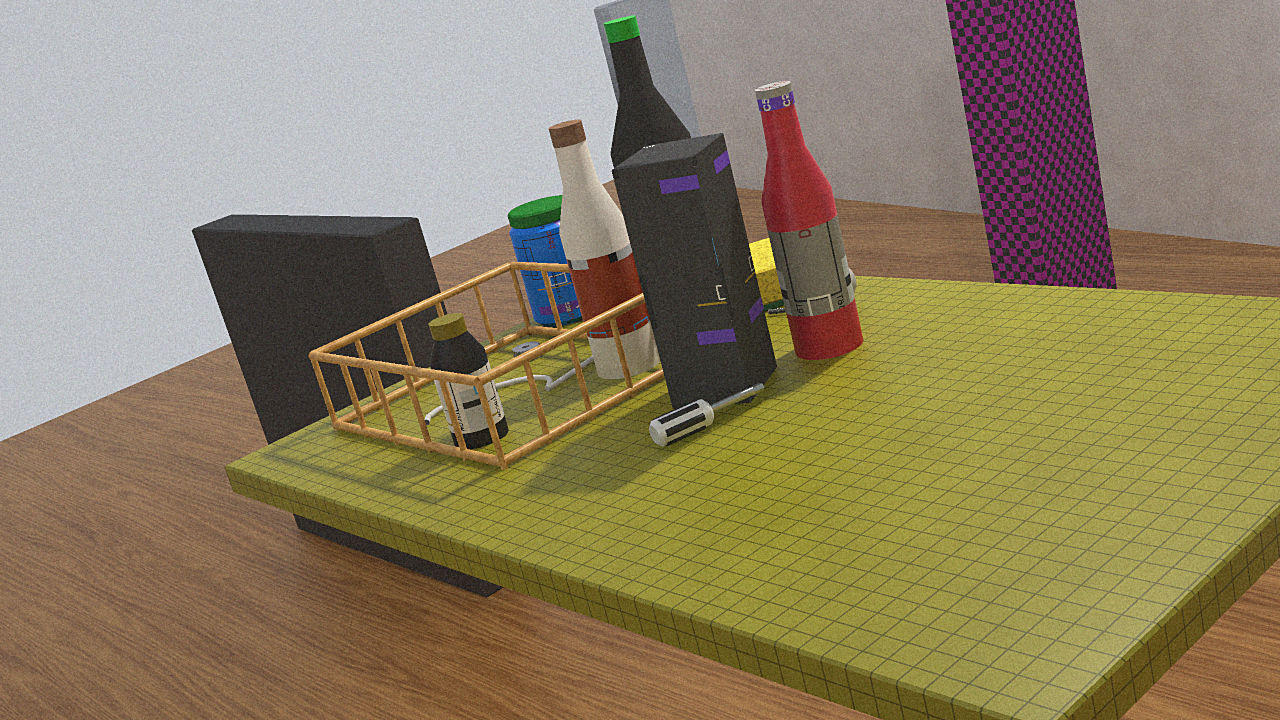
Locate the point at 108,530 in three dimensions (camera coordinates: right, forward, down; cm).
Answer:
(-152.9, 411.6, 49.0)

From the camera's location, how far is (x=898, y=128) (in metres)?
5.171

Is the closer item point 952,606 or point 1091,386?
point 952,606

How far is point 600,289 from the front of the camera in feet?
4.172

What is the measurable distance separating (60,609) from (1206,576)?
134.97 inches

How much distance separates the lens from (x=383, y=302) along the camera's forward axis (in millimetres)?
2918

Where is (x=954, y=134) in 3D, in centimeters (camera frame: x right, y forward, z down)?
(108.1, 492.1, -77.5)

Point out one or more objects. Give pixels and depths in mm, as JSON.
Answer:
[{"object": "bottle", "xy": [464, 398], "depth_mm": 1206}]

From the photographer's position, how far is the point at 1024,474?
3.032 ft

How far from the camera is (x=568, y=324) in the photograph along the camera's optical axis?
1504 millimetres

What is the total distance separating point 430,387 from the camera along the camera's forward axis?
4.645 feet

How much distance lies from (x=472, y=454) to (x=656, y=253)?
0.745 feet

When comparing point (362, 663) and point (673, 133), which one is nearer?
point (673, 133)

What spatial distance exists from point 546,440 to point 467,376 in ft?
0.293

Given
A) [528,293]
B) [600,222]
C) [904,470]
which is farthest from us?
[528,293]

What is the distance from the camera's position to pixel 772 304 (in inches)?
54.27

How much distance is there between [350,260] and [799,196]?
1.924 meters

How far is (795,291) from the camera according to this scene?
47.34 inches
